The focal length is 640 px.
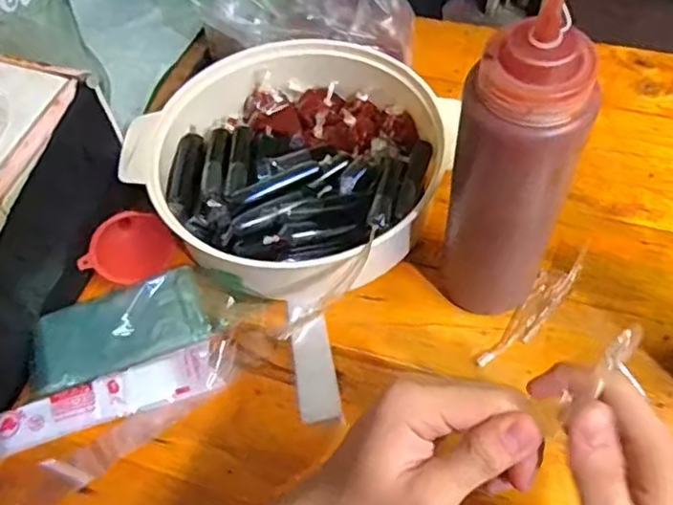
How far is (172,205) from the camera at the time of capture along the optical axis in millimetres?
492

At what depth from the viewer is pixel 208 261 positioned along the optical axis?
1.655ft

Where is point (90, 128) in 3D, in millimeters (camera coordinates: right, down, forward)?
(-179, -90, 463)

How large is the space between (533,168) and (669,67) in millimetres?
372

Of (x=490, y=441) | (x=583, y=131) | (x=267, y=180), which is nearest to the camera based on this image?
(x=490, y=441)

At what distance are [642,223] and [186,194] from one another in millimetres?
376

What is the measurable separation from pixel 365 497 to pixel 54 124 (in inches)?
12.86

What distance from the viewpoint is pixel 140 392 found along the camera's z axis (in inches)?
18.10

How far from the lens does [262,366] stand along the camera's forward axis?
47.3cm

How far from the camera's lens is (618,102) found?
1.968 ft

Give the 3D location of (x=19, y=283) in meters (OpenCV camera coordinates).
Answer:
(-0.218, 0.021, 0.438)

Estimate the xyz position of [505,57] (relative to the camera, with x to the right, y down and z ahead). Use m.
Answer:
(0.084, -0.097, 0.316)

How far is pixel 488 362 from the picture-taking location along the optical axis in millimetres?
466

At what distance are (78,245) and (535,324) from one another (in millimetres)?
352

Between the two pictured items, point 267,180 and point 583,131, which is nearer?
point 583,131

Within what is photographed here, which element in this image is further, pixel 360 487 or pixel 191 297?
pixel 191 297

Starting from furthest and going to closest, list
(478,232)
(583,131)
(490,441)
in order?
(478,232) → (583,131) → (490,441)

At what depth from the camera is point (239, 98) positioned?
0.59 meters

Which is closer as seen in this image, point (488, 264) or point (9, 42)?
point (488, 264)

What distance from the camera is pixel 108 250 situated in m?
0.52

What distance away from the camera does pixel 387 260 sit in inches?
19.85

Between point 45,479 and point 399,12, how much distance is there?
0.49m

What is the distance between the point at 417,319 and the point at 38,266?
0.28 m
